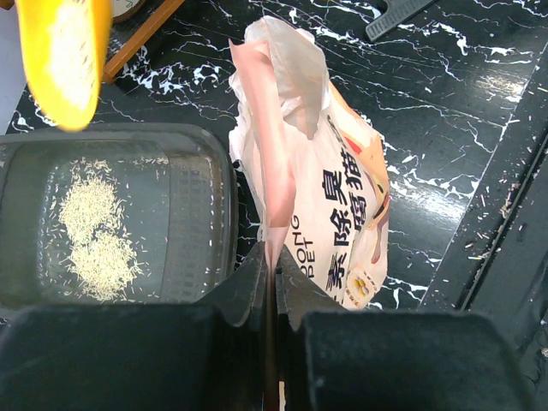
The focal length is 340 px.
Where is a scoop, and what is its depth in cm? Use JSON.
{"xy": [64, 51], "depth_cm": 22.0}
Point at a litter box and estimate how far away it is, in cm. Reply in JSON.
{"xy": [227, 197], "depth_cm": 36.1}
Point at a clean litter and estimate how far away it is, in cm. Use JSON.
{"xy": [94, 231], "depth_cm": 48.4}
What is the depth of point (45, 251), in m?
0.507
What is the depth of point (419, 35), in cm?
39.0
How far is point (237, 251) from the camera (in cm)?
43.3
